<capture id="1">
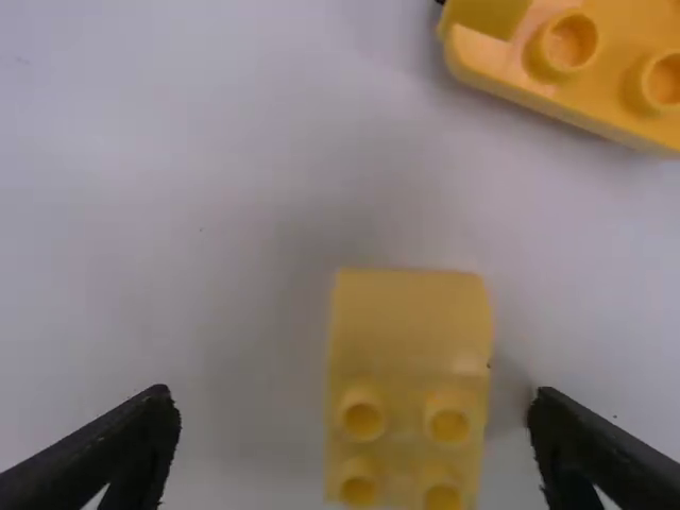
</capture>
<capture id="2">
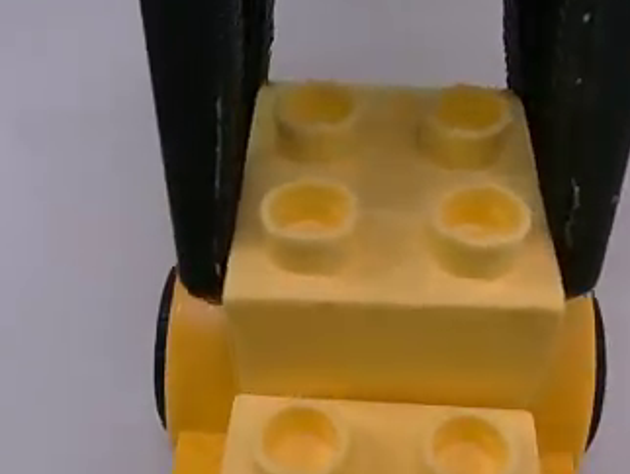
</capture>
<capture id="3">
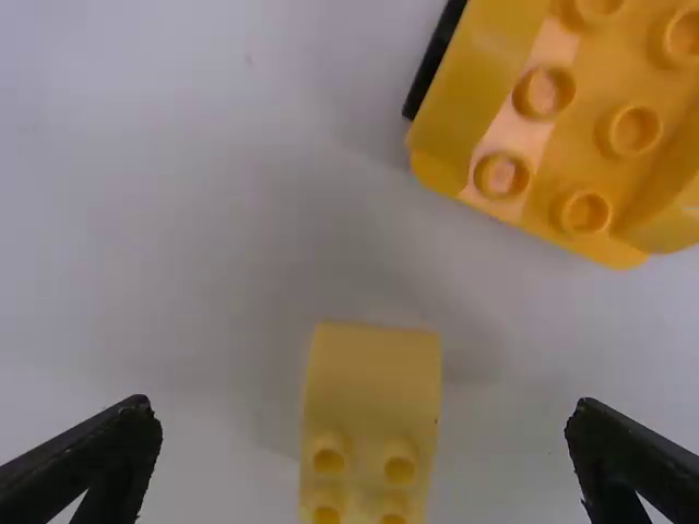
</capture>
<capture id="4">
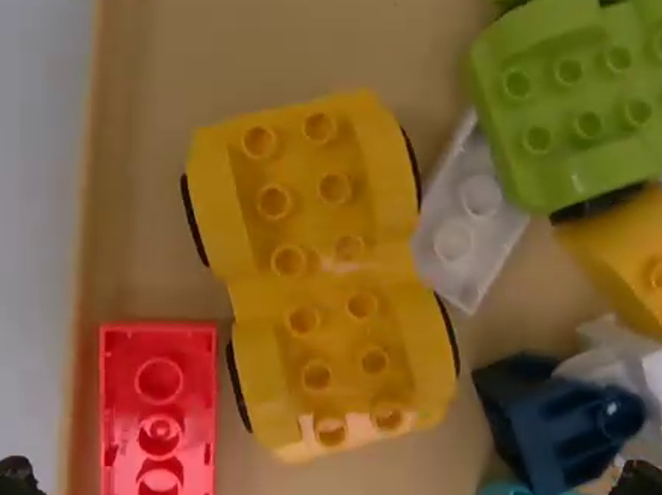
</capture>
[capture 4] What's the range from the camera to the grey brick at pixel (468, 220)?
About 17.9 centimetres.
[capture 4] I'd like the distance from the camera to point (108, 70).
About 17.2 centimetres.
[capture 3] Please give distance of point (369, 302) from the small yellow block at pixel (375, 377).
About 2.2 centimetres.
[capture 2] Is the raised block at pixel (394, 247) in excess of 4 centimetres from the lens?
Yes.
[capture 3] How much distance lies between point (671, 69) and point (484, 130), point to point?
About 3.3 centimetres.
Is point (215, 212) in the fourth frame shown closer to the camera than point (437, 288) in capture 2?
No.
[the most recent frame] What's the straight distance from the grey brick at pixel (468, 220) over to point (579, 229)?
About 4.1 centimetres.
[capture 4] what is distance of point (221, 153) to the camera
About 15.4 centimetres.
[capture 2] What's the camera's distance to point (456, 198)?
About 8.0 centimetres.
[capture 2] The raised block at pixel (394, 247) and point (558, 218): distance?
About 1.7 centimetres.
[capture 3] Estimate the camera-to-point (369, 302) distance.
About 11.1 centimetres.
